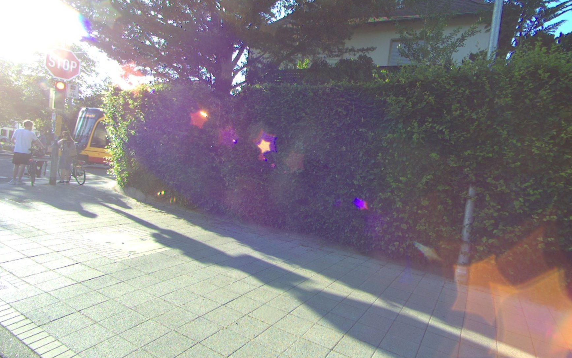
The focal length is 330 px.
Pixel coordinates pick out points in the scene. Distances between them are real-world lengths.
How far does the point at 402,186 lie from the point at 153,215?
527cm

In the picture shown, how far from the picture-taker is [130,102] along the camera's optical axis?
841 centimetres

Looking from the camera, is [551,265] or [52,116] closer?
[551,265]

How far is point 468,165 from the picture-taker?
4604 mm

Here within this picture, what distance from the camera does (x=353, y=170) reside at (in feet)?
18.2

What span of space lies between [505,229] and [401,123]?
2005 millimetres

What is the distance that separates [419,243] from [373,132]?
1.86 meters

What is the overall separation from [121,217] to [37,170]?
4838 millimetres

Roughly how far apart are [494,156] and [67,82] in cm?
1158

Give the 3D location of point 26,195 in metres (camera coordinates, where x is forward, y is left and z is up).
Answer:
(8.35, 6.46, -0.38)

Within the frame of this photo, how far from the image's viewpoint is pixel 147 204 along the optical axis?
8491 millimetres

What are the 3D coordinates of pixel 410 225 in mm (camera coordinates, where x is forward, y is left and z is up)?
(5120, -1984, -713)

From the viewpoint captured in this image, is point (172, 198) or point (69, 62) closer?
point (172, 198)

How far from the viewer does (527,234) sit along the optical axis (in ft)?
14.1

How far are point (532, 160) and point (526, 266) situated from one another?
1403 mm

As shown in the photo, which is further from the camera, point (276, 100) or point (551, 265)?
point (276, 100)

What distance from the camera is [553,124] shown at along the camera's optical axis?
406cm

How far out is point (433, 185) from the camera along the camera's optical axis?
4.93 m

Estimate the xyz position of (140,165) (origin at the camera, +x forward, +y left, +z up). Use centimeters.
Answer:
(844, 370, 32)

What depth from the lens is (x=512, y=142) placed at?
13.9 feet

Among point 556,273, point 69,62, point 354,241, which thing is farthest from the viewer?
point 69,62

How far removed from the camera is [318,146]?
5902 mm

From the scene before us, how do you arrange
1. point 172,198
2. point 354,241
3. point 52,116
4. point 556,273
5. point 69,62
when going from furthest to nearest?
1. point 52,116
2. point 69,62
3. point 172,198
4. point 354,241
5. point 556,273
